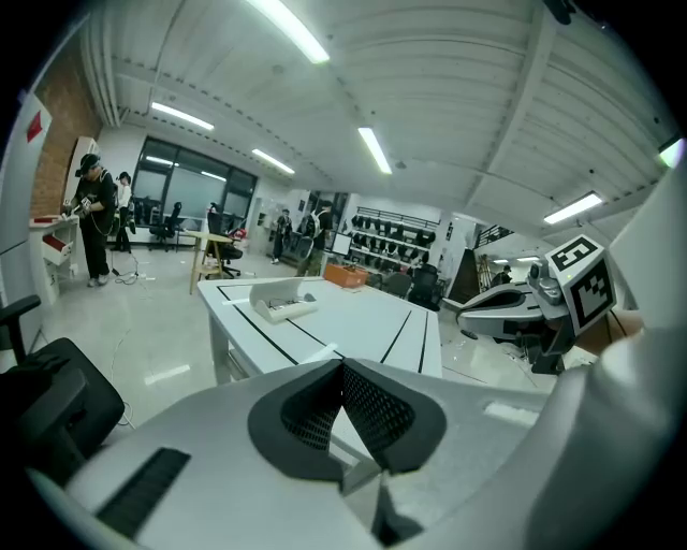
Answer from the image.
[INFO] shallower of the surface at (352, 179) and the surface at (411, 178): the surface at (411, 178)
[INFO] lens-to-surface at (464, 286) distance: 447 centimetres
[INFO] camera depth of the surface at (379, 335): 39 centimetres
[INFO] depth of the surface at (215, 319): 28 centimetres
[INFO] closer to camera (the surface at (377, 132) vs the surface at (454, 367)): the surface at (454, 367)
